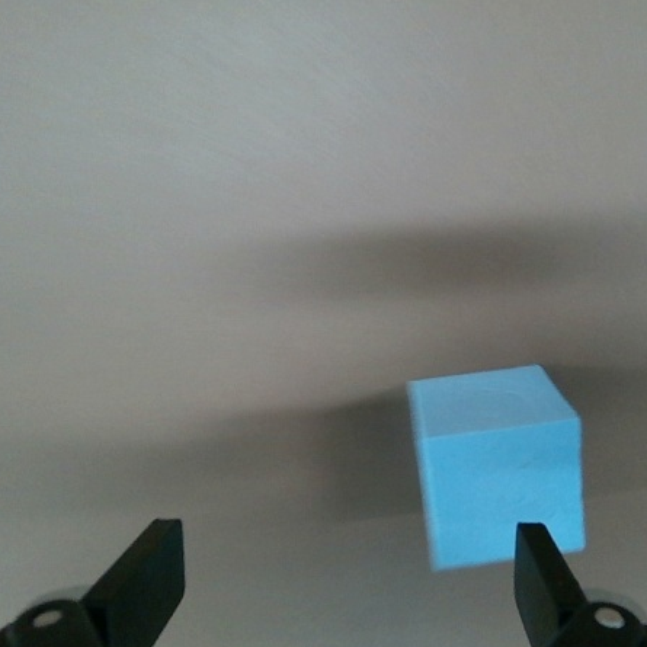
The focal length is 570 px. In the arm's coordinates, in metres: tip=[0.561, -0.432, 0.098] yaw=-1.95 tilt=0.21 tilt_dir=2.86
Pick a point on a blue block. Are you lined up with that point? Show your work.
Blue block: at (496, 433)
Spot straight below the gripper: (358, 406)
Offset right in the image ≈ 0.046 m
Offset up in the image ≈ 0.019 m, ignoring height (the point only appears below the landing spot because of the viewpoint)
Image right, in the arm's axes = (cos(yaw), sin(yaw)) = (cos(-1.95), sin(-1.95)) = (-0.370, -0.929)
Image up, in the arm's axes = (-sin(yaw), cos(yaw)) = (0.929, -0.370)
Move = offset right × image right + offset up × image up = 0.046 × (-0.370, -0.929) + 0.019 × (0.929, -0.370) = (0.001, -0.050) m
Target = tip + move = (0.561, -0.432) + (0.001, -0.050) = (0.562, -0.482) m
Distance to move = √(0.001² + (-0.050)²) = 0.050 m
Lined up (within 0.02 m)? 0.050 ≥ 0.02, so no
